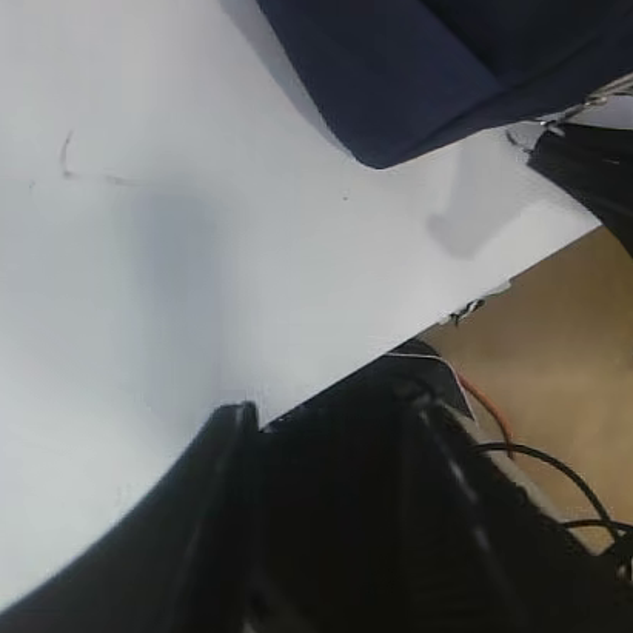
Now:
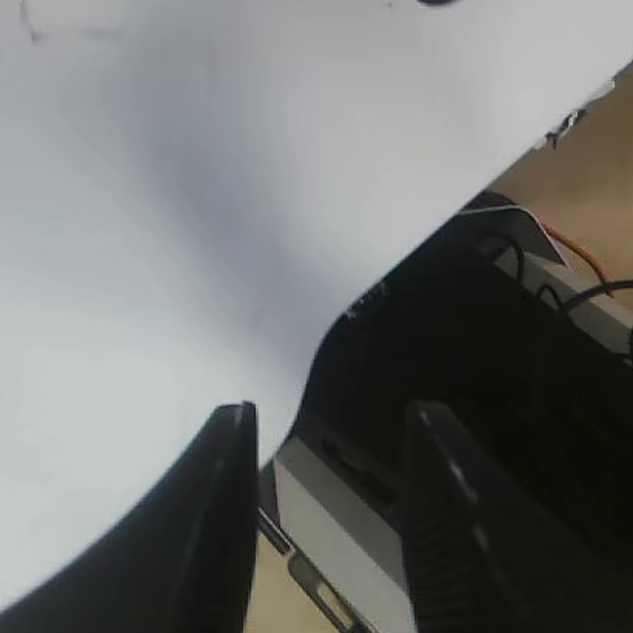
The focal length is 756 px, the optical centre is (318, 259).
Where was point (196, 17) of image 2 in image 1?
[195, 182]
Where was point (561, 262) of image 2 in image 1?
[469, 415]
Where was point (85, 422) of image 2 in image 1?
[33, 490]
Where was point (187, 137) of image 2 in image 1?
[168, 270]
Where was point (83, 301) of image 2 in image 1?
[56, 387]
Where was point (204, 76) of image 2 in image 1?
[192, 226]
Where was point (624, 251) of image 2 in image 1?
[530, 415]
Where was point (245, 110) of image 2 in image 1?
[219, 257]
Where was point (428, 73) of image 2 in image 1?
[366, 253]
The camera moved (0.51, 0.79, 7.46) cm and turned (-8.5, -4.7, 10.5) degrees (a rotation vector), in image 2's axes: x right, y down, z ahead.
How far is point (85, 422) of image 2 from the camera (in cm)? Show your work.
Same point in image 1: (33, 490)
Lens distortion: small
With the camera's turn undone = (33, 490) rotated by (8.5, 4.7, -10.5) degrees = (144, 407)
Shift in x = 144 - 85 = 59 px
Pixels from centre = 144 - 318 = -174 px
Depth = (focal length · move right - pixels from centre · move ahead) / shift = (756 · 0.51 - (-174) · 7.46) / 59 = (385.56 - (-1298.04)) / 59 = 1683.6 / 59 = 28.5 cm
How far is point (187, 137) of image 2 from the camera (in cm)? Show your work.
Same point in image 1: (168, 270)
Lens distortion: small
With the camera's turn undone = (168, 270) rotated by (8.5, 4.7, -10.5) degrees = (225, 180)
Shift in y = 180 - 137 = 43 px
Pixels from centre = 180 - 259 = -79 px
Depth = (focal length · move down - pixels from centre · move ahead) / shift = (756 · 0.79 - (-79) · 7.46) / 43 = (597.24 - (-589.34)) / 43 = 1186.58 / 43 = 27.6 cm
